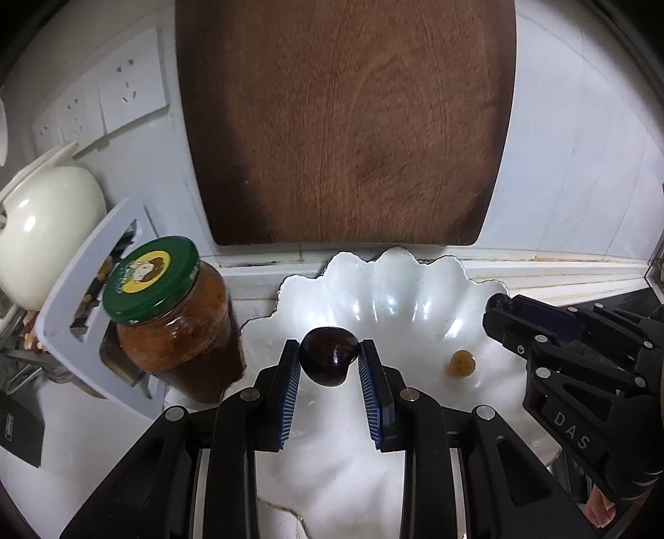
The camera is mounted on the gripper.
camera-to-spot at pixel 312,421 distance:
20 centimeters
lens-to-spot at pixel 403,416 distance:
7 centimeters
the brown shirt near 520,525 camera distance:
Not in the image
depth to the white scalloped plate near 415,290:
27 centimeters
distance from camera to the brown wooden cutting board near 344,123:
16 centimeters
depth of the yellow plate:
Not in frame
